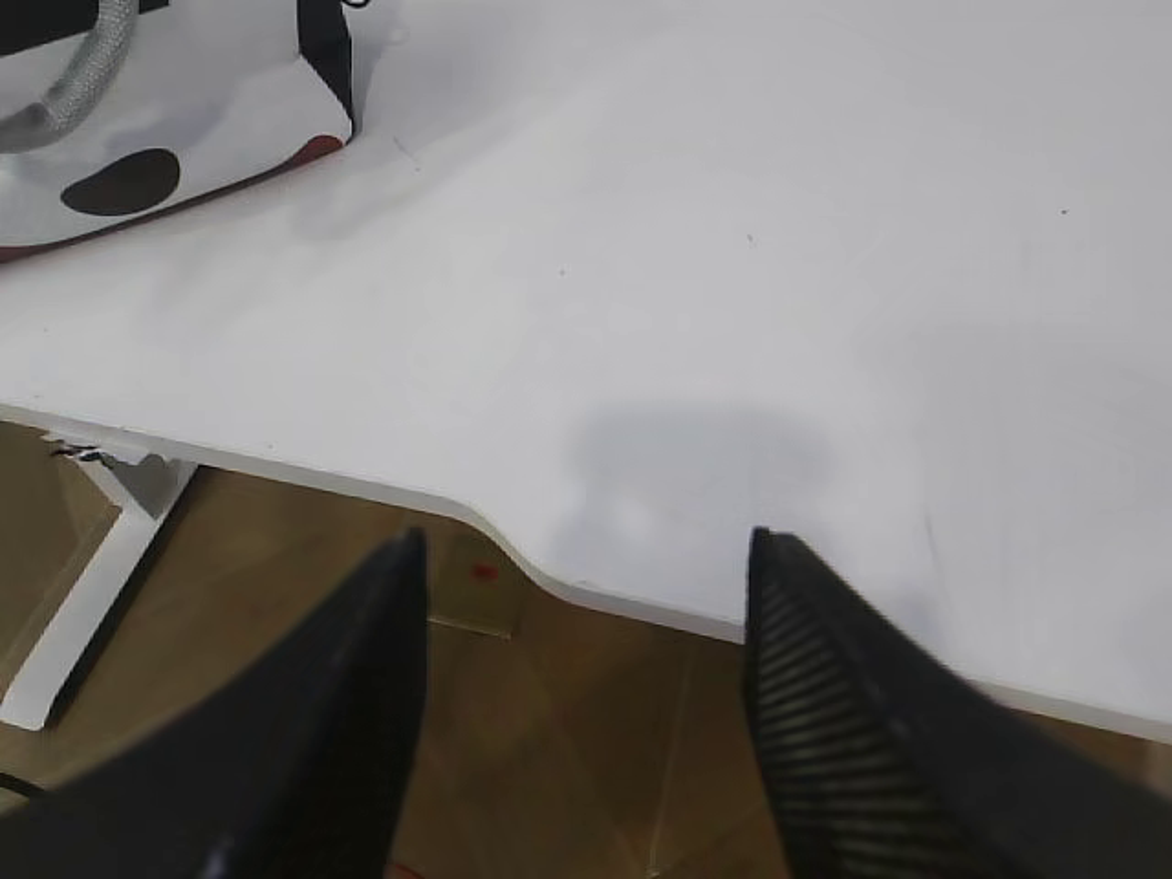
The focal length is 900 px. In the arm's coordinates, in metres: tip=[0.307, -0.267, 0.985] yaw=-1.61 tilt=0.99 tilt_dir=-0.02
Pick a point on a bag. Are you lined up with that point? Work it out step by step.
Bag: pixel (180, 101)
Where the gripper would land if lowered vertically: (590, 826)
Gap right in the image ≈ -0.188 m
Gap up in the image ≈ 0.312 m
Image right, in the arm's axes = (cos(yaw), sin(yaw)) = (cos(-1.61), sin(-1.61)) = (-0.039, -0.999)
Image up, in the arm's axes = (-sin(yaw), cos(yaw)) = (0.999, -0.039)
Move = gap right × image right + gap up × image up = -0.188 × (-0.039, -0.999) + 0.312 × (0.999, -0.039) = (0.319, 0.176) m
New position = tip + move = (0.307, -0.267) + (0.319, 0.176) = (0.626, -0.091) m
Length of the move = √(0.319² + 0.176²) = 0.364 m
Lined up (within 0.02 m)? 0.364 ≥ 0.02, so no
